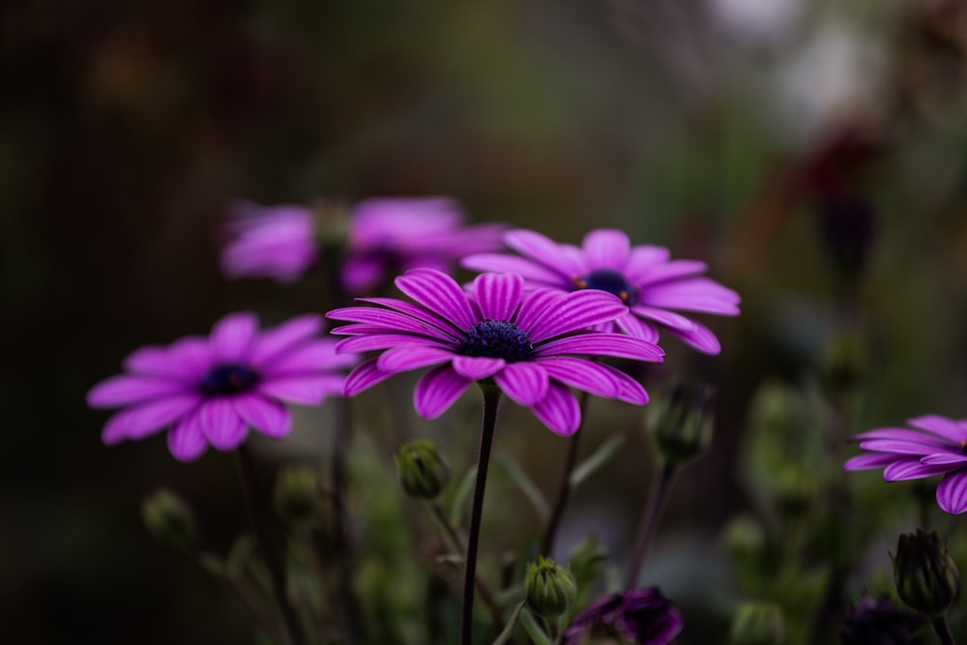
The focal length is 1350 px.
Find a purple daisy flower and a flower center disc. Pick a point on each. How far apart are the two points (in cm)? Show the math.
Purple daisy flower: at (494, 344), depth ≈ 24.3 cm
Flower center disc: at (496, 341), depth ≈ 24.4 cm
Offset across the image ≈ 0.1 cm
Depth offset = 24.4 − 24.3 = 0.1 cm
Distance = √(offset across the image² + depth offset²) = √(0.1² + 0.1²) = 0.1 cm
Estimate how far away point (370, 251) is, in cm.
34.2
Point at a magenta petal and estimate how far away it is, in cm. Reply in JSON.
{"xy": [602, 346], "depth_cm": 23.4}
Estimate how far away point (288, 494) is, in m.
0.296
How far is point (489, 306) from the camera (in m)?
0.254
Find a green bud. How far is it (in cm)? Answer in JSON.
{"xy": [924, 572], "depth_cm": 24.2}
